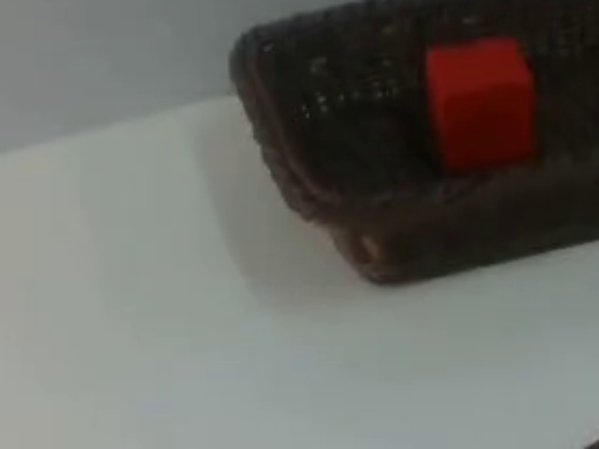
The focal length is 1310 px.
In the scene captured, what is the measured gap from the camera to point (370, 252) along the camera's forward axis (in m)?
0.635

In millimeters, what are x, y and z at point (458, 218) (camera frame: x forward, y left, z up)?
(617, -75, 3)

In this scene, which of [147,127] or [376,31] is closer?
[376,31]

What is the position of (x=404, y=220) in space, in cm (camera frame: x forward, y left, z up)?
(60.3, -4.8, 0.2)

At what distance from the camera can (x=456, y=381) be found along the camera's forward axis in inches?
23.93

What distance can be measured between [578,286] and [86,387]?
245 mm

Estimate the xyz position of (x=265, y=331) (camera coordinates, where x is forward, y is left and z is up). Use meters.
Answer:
(0.649, 0.017, -0.053)

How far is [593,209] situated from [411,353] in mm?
119

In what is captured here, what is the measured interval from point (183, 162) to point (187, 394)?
0.622 feet

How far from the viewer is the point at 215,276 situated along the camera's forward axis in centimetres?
68.8

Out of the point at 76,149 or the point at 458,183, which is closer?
the point at 458,183

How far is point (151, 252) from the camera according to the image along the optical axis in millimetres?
708

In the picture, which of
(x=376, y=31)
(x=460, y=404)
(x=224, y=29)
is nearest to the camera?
(x=460, y=404)

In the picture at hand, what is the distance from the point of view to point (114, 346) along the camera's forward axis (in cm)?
65.3

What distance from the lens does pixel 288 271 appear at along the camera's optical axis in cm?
68.4

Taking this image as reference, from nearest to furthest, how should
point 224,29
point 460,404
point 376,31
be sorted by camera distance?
point 460,404 → point 376,31 → point 224,29

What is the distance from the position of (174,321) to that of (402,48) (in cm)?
21.2

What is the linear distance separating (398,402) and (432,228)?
0.282 ft

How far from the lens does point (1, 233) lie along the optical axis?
0.736 metres

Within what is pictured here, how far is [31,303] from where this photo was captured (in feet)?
2.254

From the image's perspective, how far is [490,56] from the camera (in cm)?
69.5

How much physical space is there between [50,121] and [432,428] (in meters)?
0.331

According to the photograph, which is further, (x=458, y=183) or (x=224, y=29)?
(x=224, y=29)
